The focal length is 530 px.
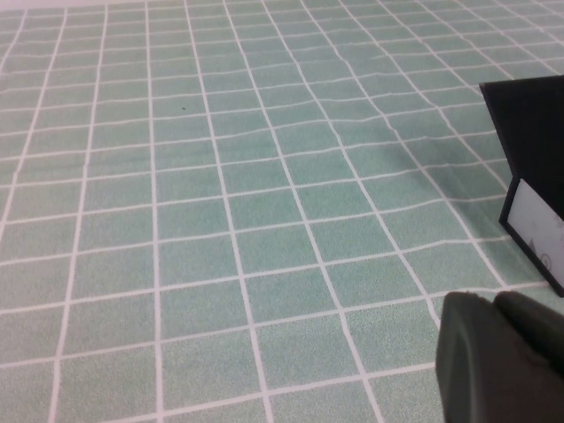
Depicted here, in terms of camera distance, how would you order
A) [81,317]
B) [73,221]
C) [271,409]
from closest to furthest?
[271,409], [81,317], [73,221]

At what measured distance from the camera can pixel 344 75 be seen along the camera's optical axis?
0.525 meters

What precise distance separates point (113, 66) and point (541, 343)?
55.1cm

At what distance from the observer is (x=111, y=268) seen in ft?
1.087

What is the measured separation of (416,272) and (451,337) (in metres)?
0.227

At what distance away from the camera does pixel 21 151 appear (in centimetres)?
44.0

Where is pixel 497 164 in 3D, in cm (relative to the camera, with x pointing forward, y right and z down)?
(39.8, 15.8, -3.5)

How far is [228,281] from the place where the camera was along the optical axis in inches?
12.53

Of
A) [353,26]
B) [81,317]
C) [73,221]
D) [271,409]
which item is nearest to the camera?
[271,409]

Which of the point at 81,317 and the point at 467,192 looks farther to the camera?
the point at 467,192

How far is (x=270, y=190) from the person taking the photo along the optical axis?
38.7 centimetres

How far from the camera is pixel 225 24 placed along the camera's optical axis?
642 mm

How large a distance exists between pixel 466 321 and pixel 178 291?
240mm

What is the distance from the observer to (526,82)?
0.345 metres

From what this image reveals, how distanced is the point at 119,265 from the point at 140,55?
0.324 m

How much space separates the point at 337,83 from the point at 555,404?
1.537ft

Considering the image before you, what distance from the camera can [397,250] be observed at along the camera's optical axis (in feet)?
1.093

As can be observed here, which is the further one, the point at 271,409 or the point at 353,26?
the point at 353,26

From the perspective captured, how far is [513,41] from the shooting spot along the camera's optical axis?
22.21 inches

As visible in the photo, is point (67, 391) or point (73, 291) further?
point (73, 291)

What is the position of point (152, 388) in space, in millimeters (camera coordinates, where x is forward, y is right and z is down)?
(264, -64, 88)

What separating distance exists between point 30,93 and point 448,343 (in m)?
0.520

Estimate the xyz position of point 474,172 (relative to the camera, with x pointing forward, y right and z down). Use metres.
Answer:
(0.393, 0.140, -0.028)
